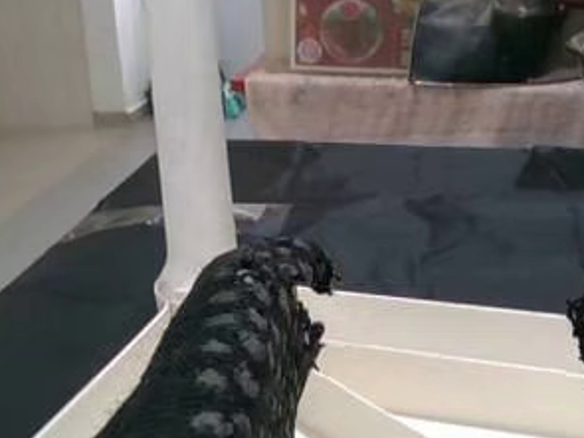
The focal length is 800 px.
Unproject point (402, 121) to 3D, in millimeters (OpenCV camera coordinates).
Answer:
(159, -137, 1109)

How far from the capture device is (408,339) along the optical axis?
1.291 feet

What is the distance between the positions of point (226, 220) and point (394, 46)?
2.551ft

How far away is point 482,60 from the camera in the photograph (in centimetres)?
106.9

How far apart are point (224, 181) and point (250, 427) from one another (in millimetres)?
313

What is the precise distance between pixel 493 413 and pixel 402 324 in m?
0.07

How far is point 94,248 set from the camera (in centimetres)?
58.6

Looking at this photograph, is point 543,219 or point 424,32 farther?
point 424,32

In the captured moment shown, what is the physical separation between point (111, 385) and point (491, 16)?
34.01 inches

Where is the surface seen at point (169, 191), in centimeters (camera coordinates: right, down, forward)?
(-5.5, -1.3, 37.7)

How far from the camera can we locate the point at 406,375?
1.195 feet

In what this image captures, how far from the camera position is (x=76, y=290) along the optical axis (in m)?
0.53

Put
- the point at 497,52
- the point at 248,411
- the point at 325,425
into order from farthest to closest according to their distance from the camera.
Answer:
the point at 497,52 → the point at 325,425 → the point at 248,411

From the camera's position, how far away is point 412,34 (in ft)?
3.56

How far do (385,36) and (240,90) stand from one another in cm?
21.8

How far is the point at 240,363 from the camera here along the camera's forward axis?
2.90 inches

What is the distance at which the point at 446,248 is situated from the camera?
21.86 inches

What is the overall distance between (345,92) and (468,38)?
18.5 cm

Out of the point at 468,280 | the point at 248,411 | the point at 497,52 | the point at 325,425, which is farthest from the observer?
the point at 497,52

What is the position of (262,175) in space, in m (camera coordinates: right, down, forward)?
(-0.024, -0.039, 0.727)

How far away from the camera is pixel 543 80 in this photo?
1.09 m

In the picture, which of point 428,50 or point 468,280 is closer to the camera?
point 468,280

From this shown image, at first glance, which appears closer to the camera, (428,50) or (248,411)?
(248,411)
